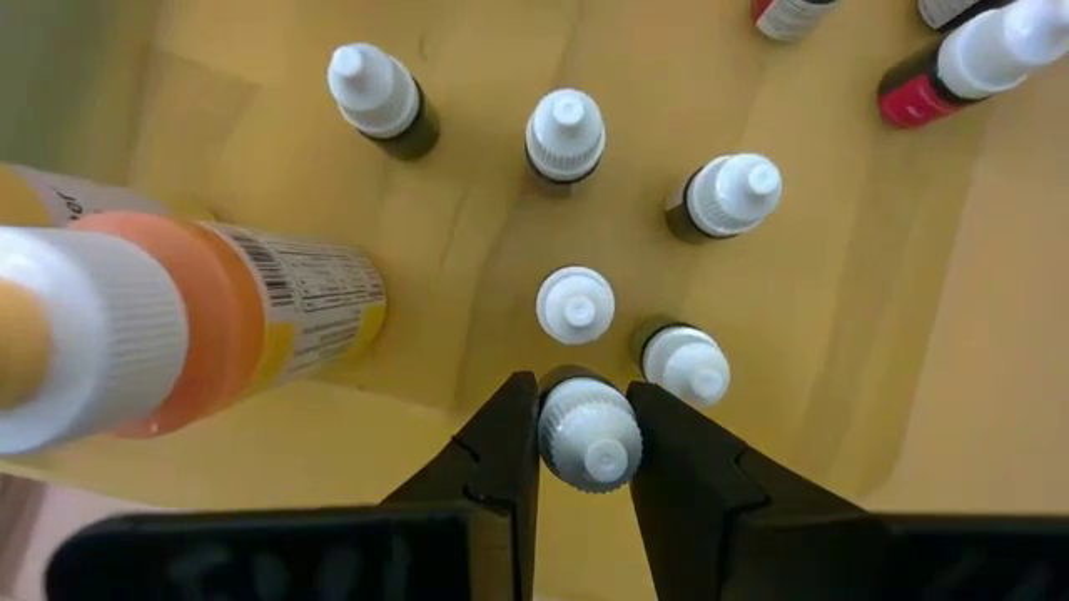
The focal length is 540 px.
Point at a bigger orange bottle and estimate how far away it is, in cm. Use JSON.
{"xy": [284, 294], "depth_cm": 9.5}
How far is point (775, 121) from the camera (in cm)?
15.2
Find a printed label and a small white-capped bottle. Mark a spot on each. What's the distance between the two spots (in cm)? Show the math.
Printed label: at (911, 106), depth: about 14.0 cm
Small white-capped bottle: at (725, 199), depth: about 11.3 cm
Gap in the image plane: about 6.5 cm
Depth gap = 14.0 - 11.3 = 2.7 cm
Straight-line distance = sqrt(gap in the image plane^2 + depth gap^2) = sqrt(6.5^2 + 2.7^2) = 7.0 cm
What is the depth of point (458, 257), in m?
0.156
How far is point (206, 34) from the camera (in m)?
0.155
